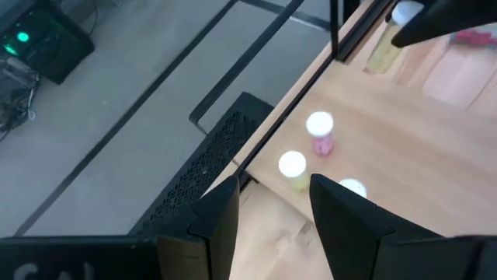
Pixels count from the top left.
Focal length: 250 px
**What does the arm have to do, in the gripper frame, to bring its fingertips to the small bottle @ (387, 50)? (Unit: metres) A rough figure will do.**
right by 0.11 metres, up by 0.06 metres, forward by 0.15 metres

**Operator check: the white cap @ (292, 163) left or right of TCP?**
right

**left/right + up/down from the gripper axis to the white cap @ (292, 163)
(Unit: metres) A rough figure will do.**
right by 0.03 metres, down by 0.05 metres

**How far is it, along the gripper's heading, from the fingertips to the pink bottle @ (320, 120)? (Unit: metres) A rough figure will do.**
0.15 metres

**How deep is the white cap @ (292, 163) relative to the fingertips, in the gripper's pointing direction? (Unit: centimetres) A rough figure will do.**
12 centimetres

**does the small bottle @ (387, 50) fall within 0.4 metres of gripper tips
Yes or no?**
yes

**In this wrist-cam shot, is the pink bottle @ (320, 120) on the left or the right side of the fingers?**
right

